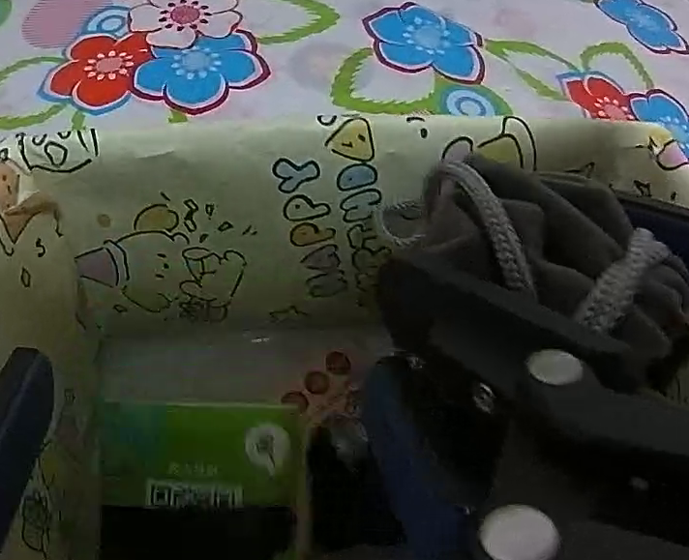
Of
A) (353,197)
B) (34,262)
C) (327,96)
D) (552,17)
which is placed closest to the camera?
(34,262)

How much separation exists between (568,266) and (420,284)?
0.102 ft

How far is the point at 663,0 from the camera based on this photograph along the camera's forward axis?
1.459ft

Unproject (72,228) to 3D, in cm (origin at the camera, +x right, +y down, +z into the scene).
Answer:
(-7.1, -1.3, 14.4)

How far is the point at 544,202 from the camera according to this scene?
0.372 ft

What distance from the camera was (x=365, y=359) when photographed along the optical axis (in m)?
0.19

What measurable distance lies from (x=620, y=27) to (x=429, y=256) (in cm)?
39.7

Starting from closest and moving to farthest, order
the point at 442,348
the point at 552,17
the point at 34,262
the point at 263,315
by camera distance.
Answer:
the point at 442,348
the point at 34,262
the point at 263,315
the point at 552,17

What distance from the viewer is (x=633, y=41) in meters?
0.39

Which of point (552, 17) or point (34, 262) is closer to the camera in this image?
point (34, 262)

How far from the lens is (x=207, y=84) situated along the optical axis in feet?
0.95

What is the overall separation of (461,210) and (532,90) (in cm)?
24.2

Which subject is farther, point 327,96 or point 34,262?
point 327,96

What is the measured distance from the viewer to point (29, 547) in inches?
4.33

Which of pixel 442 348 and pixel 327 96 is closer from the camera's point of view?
pixel 442 348

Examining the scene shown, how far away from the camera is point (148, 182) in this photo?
0.14 meters

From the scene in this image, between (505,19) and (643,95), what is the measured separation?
10.7cm

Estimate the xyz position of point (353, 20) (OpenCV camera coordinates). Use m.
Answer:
(0.011, -0.156, 0.339)

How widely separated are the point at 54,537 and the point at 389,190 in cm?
12.3

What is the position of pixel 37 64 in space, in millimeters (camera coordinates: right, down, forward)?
(-168, -119, 283)

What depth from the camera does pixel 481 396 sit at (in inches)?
3.17

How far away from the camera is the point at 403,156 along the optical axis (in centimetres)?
14.8

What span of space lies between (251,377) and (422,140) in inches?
3.60
